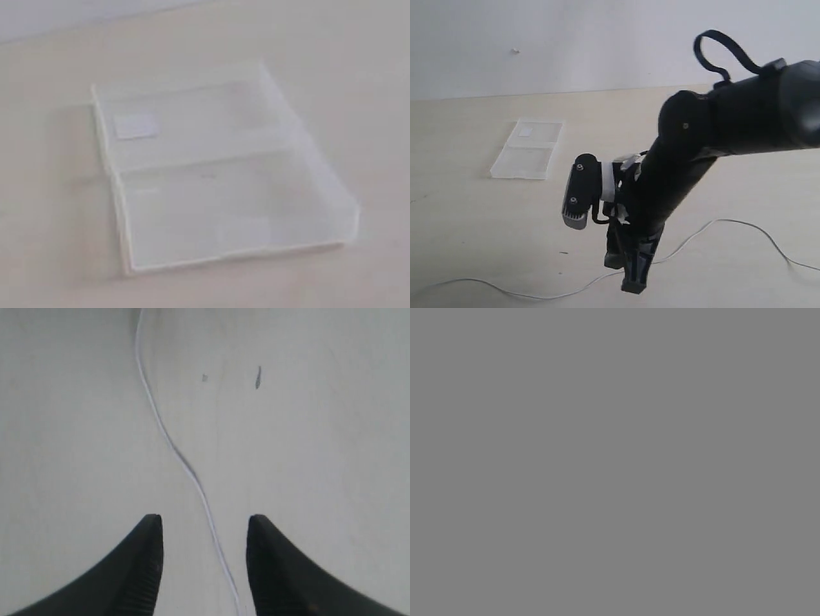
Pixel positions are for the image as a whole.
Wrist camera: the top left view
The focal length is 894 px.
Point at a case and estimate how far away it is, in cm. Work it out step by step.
Position in the image: (219, 187)
Endpoints: (111, 189), (315, 149)
Span in the image = √((315 − 111)² + (189 − 149)²) = 208 px
Real span ≈ 11.6 cm
Depth = focal length × real span ÷ span in the image = 894 × 11.6 ÷ 208 = 49.9 cm
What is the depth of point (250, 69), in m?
0.588
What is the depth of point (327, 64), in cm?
58.5
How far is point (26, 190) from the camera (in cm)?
50.3
